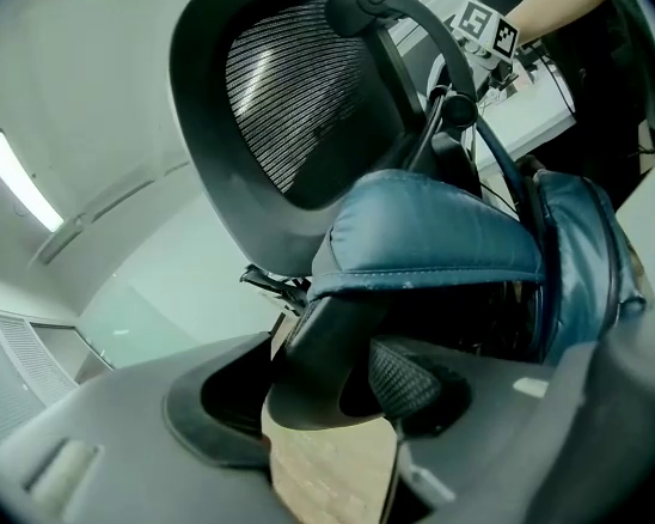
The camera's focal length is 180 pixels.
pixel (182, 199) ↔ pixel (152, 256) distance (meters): 1.03
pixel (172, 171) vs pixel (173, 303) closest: pixel (173, 303)
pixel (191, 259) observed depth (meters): 2.16
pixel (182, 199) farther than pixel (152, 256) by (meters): 0.44
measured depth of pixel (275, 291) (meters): 1.45
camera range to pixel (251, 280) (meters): 1.31
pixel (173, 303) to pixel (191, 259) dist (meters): 0.66
